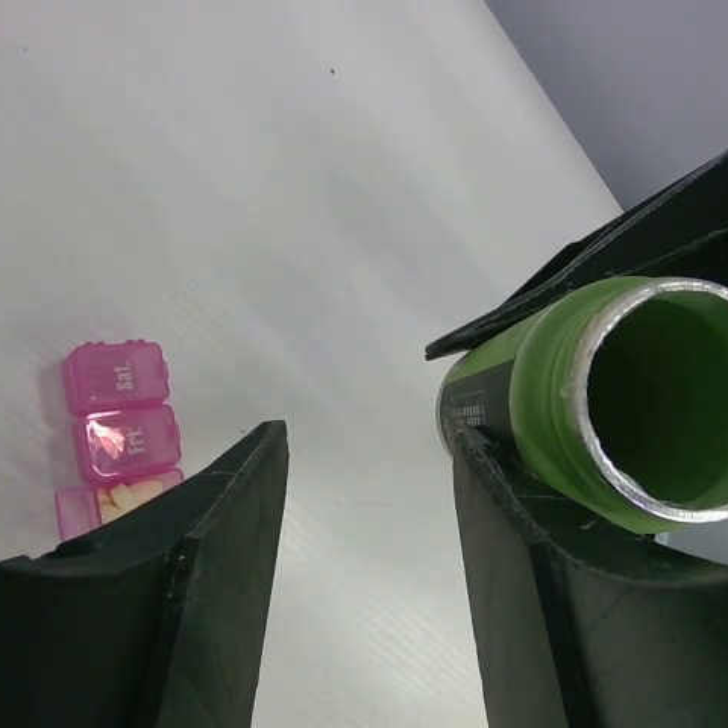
* **lateral correction for the pink pill box at pixel (105, 375):** left
* **the green bottle at pixel (648, 395) left/right of gripper:** right
* **the pale pill at pixel (122, 496) L-R distance from jaws:** left 10.2 centimeters
* **sensor-to-pink pill box at pixel (105, 375) distance:** 24.8 centimeters
